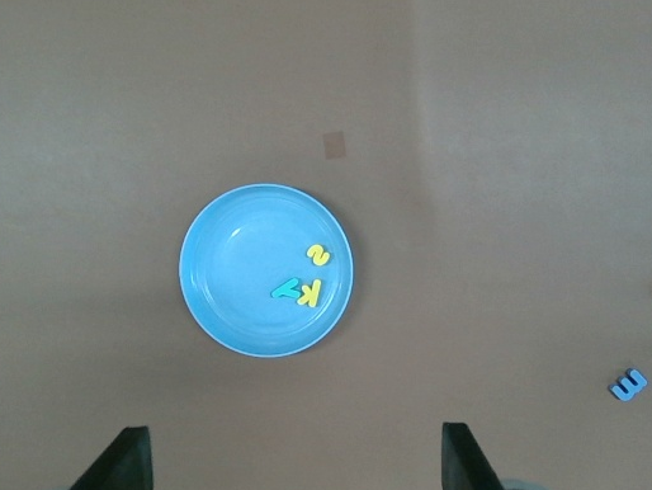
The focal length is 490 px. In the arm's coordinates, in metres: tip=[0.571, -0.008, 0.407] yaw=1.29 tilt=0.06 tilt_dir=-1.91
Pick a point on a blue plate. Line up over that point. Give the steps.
Blue plate: at (247, 268)
Spot straight below the gripper: (341, 272)
Gap right in the picture: about -0.110 m
Gap up in the picture: about 0.005 m
Picture right, in the arm's axes = (cos(yaw), sin(yaw)) = (cos(1.29), sin(1.29)) = (0.277, 0.961)
Picture up, in the arm's axes = (-sin(yaw), cos(yaw)) = (-0.961, 0.277)
Move = gap right * picture right + gap up * picture up = -0.110 * (0.277, 0.961) + 0.005 * (-0.961, 0.277) = (-0.035, -0.104) m
Goal = tip + move = (0.571, -0.008) + (-0.035, -0.104) = (0.536, -0.112) m
Distance to move = sqrt((-0.035)^2 + (-0.104)^2) = 0.110 m
Lined up before the move (within 0.02 m)? 0.110 >= 0.02, so no
